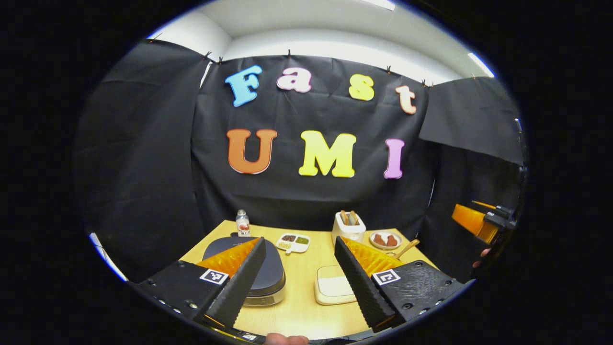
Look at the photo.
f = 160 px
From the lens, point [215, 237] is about 0.606 m away.
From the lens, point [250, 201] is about 0.857 m away.
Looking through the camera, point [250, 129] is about 0.821 m away.
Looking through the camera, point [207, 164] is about 0.791 m away.
